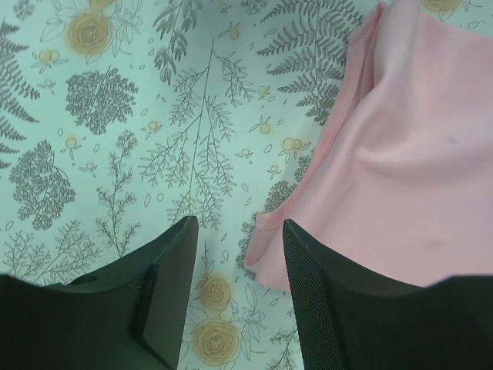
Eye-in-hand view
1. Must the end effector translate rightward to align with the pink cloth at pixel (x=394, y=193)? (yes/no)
Yes
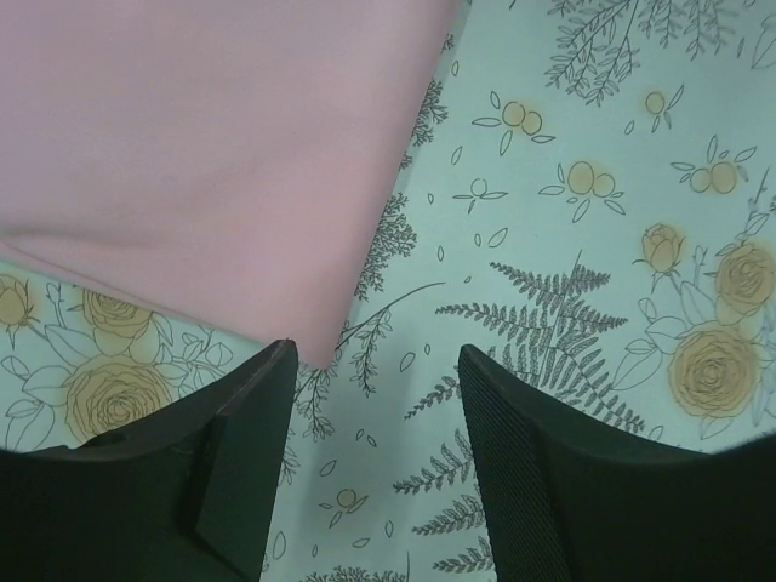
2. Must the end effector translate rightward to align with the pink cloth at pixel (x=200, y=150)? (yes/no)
No
